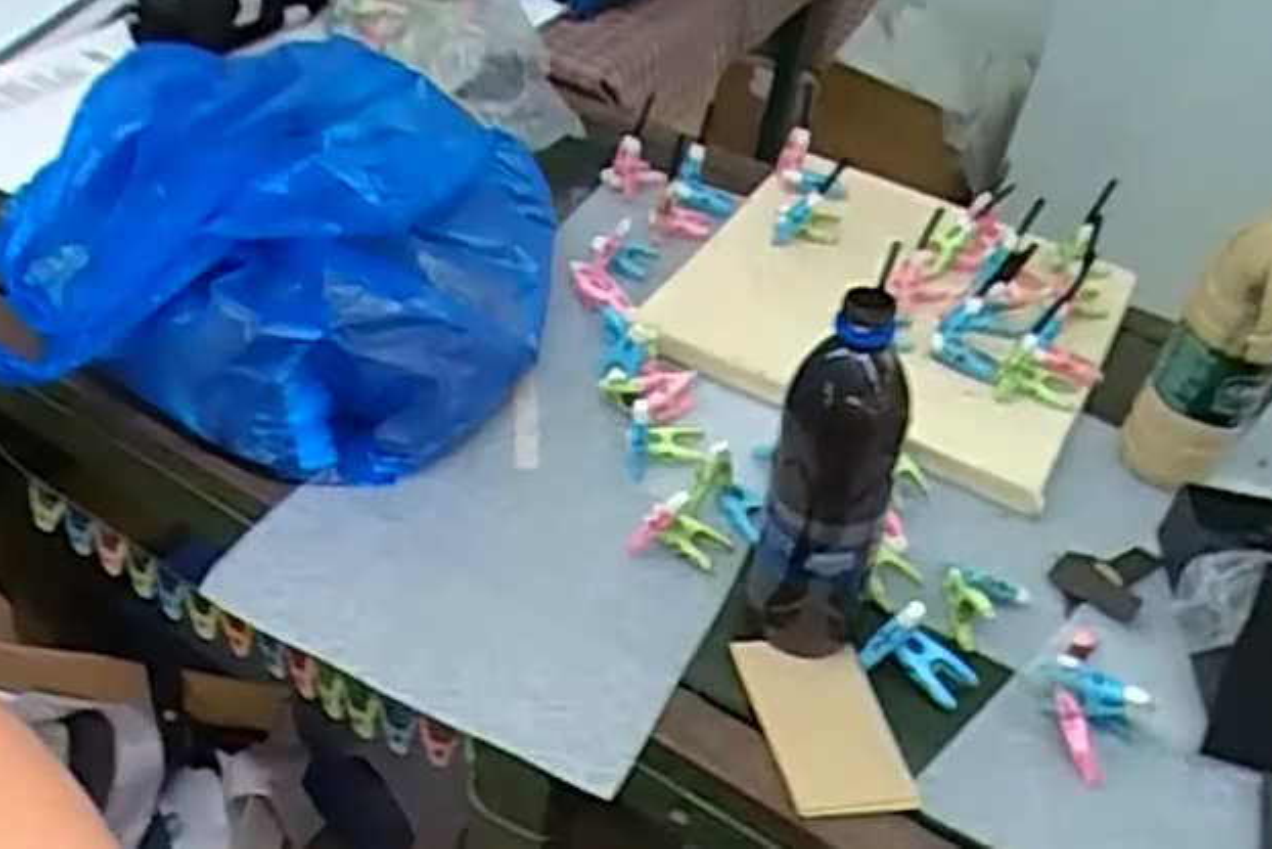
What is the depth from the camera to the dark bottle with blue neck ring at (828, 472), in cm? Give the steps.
Opposite edges: (875, 286), (788, 653)
Real size across the line of sight ~ 19.6 cm
Apparent size = sqrt((875 - 788)**2 + (653 - 286)**2) = 377 px
Focal length ~ 1250 px
Depth = focal length * real size / apparent size = 1250 * 19.6 / 377 = 65.0 cm
